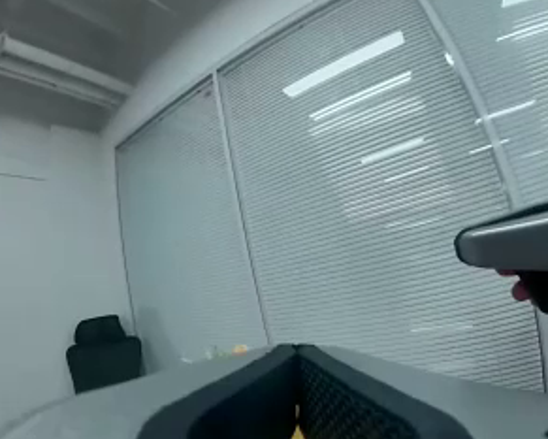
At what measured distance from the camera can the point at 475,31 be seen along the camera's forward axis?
2.673 feet

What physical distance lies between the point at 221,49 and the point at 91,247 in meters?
1.64

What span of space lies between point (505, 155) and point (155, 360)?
86.58 inches

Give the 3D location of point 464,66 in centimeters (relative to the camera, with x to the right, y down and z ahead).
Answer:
(70.1, -56.8, 84.3)

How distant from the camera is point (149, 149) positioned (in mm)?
1808

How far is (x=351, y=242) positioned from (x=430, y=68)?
0.75m

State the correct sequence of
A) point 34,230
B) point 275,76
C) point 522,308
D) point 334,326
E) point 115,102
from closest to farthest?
point 522,308 < point 334,326 < point 275,76 < point 34,230 < point 115,102

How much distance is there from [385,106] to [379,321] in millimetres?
842

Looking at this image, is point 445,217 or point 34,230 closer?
point 445,217

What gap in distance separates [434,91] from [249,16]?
111.5cm

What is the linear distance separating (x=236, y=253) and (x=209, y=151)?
571 mm

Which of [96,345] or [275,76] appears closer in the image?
[275,76]

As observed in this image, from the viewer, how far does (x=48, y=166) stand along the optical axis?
71.01 inches

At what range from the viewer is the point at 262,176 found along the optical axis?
1.31m

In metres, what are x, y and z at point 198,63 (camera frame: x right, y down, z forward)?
(-0.473, -0.955, 1.587)

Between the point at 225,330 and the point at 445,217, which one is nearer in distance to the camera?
the point at 445,217

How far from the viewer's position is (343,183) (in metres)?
1.11

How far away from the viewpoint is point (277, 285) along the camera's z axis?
1.26 m

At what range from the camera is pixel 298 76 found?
1229mm

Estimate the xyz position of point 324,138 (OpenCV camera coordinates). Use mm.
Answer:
(213, -343, 1155)

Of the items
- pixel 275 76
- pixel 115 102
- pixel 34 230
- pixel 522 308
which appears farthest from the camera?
pixel 115 102

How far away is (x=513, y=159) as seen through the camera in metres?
0.77

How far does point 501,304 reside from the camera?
0.79 m
